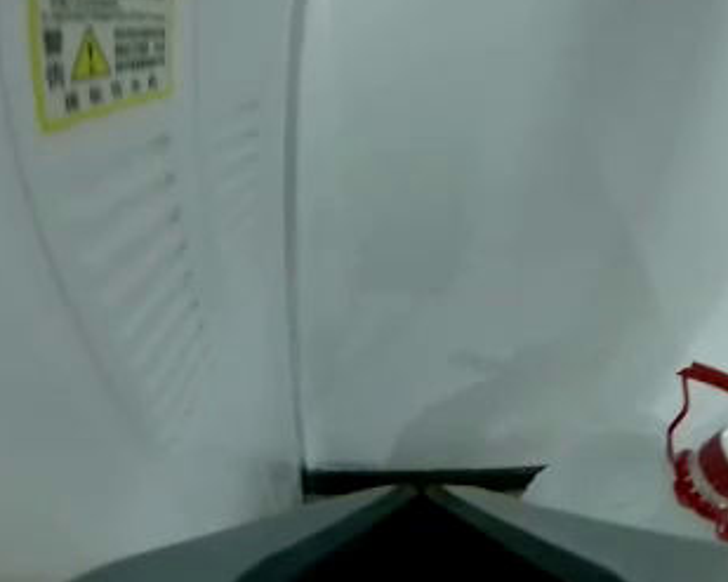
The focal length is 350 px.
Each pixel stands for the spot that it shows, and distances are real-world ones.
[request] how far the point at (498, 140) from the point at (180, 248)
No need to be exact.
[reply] 0.23 m
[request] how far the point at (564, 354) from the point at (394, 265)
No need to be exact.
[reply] 0.25 m
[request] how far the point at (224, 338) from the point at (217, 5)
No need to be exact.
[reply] 0.15 m
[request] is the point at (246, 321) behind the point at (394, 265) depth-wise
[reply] no
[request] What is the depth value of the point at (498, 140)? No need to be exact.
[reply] 0.25 m
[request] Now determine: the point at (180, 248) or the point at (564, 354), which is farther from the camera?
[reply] the point at (564, 354)
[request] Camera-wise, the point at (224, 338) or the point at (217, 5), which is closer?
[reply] the point at (217, 5)
